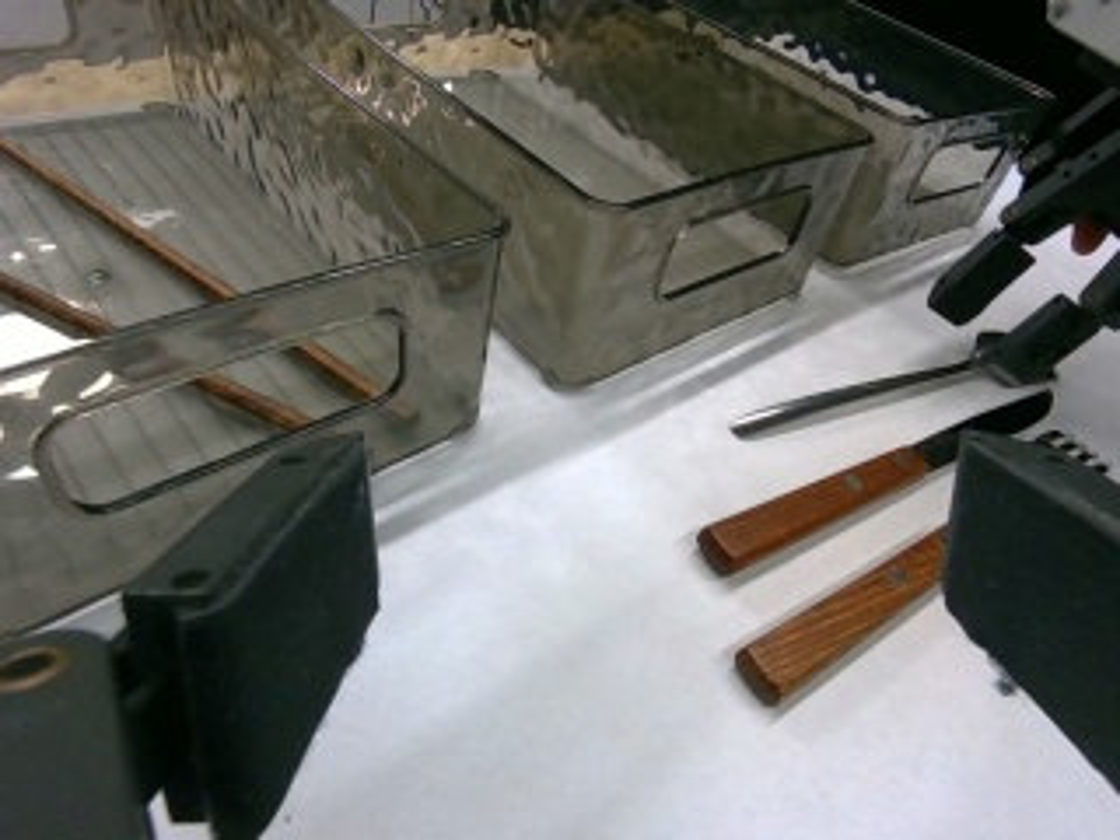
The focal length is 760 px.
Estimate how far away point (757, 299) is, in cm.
32.3
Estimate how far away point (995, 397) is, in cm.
32.4
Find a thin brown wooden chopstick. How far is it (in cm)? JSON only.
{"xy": [36, 302], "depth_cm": 24.8}
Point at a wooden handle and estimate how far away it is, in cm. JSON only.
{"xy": [778, 663], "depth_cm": 19.9}
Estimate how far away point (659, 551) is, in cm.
23.0
